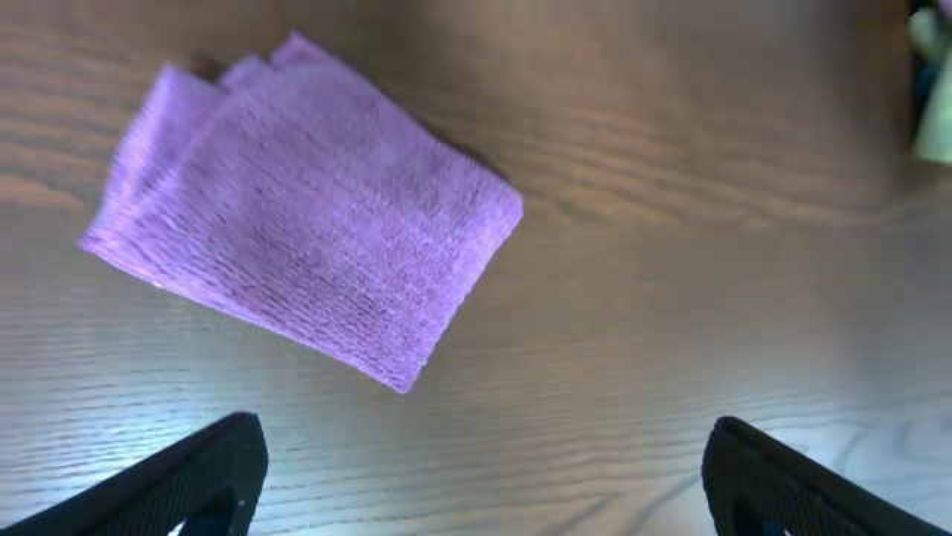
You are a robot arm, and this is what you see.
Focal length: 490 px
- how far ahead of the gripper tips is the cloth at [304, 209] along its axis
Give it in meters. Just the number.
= 0.124
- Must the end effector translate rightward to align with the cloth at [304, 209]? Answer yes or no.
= no
